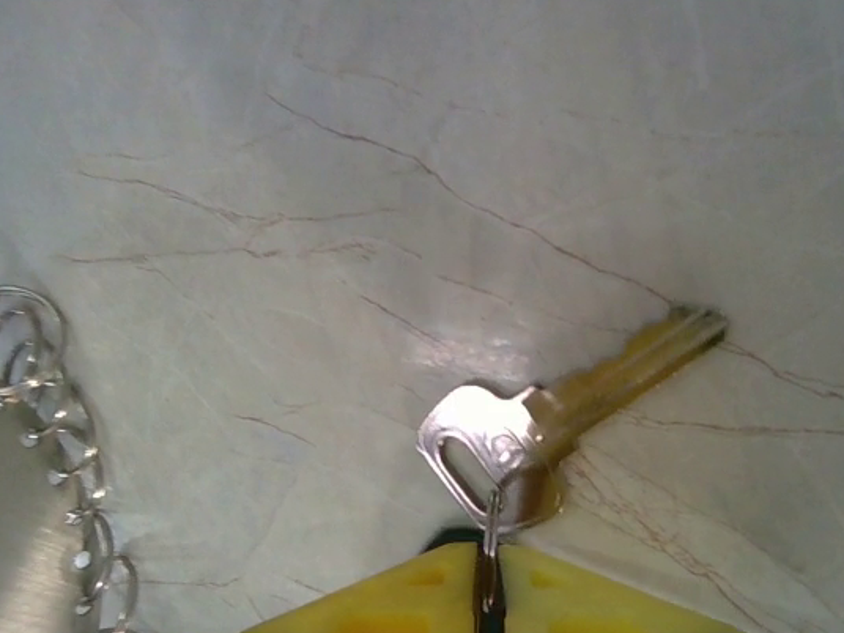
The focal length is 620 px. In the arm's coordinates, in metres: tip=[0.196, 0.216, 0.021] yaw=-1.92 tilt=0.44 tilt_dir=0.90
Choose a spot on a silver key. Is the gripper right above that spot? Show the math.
Silver key: pixel (536, 421)
Going straight down, the gripper lands at: (513, 536)
Offset right in the image ≈ 0.004 m
Offset up in the image ≈ 0.022 m
Image right, in the arm's axes = (cos(yaw), sin(yaw)) = (cos(-1.92), sin(-1.92)) = (-0.342, -0.940)
Image up, in the arm's axes = (-sin(yaw), cos(yaw)) = (0.940, -0.342)
Move = offset right * image right + offset up * image up = 0.004 * (-0.342, -0.940) + 0.022 * (0.940, -0.342) = (0.019, -0.011) m
Goal = tip + move = (0.196, 0.216) + (0.019, -0.011) = (0.215, 0.205) m
Distance to move = sqrt(0.019^2 + (-0.011)^2) = 0.022 m
Lined up (within 0.02 m)? 0.022 >= 0.02, so no
